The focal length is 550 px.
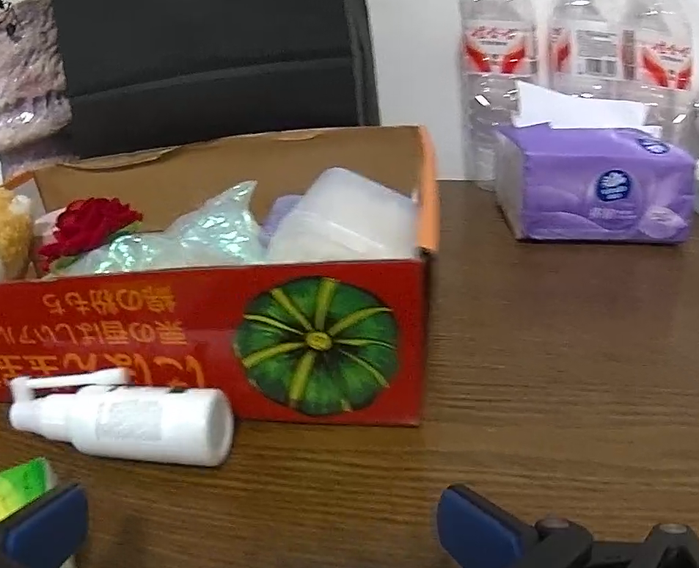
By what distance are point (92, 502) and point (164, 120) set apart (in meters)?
0.326

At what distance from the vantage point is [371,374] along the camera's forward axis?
19.3cm

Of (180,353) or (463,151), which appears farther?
(463,151)

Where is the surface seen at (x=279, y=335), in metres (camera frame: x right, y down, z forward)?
(-0.024, 0.018, 0.189)

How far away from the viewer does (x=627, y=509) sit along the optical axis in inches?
6.27

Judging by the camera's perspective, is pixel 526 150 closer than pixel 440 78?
Yes

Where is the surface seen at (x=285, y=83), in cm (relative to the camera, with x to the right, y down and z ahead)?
(-4.3, -15.0, 38.6)

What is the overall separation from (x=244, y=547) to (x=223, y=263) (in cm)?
13.9

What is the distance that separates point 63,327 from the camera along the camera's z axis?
0.198 m

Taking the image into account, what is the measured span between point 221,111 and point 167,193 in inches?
3.04

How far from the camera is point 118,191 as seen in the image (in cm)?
41.3

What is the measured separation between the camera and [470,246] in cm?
35.8

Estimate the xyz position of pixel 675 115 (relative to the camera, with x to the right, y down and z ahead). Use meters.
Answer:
(0.283, -0.152, 0.393)

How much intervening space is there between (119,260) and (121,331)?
6.6cm

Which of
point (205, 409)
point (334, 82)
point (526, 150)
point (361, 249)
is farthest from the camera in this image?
point (334, 82)

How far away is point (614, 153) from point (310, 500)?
0.295 meters

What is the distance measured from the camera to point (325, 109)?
0.390m

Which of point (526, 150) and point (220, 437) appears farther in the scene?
point (526, 150)

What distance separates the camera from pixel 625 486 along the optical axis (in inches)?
6.67

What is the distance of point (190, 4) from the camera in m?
0.369

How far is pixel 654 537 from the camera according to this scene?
0.256ft

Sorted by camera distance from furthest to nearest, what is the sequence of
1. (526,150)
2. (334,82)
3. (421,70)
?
(421,70) → (334,82) → (526,150)

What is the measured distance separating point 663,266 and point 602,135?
0.097 m
